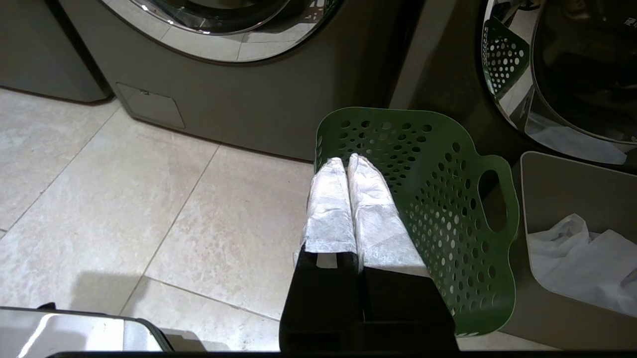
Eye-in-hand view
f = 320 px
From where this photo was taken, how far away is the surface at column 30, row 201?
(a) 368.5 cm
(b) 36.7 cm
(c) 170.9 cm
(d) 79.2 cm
d
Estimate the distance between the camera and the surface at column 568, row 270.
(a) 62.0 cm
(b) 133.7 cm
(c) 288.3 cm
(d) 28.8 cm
a
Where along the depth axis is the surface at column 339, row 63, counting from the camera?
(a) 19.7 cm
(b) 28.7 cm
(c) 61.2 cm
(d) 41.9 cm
c
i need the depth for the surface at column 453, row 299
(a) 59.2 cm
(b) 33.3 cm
a
